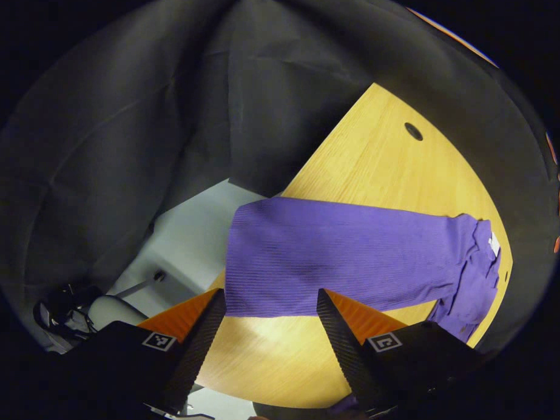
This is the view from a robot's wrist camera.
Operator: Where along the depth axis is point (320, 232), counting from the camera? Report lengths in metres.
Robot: Looks like 0.215 metres.
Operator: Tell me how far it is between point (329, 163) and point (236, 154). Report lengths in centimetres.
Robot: roughly 67.1 centimetres
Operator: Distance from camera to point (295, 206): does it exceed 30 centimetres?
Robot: no
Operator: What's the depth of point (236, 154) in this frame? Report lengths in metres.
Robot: Its depth is about 0.836 metres.
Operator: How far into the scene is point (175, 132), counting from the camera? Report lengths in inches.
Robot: Roughly 18.7 inches.
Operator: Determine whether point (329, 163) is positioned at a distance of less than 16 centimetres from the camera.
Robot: no
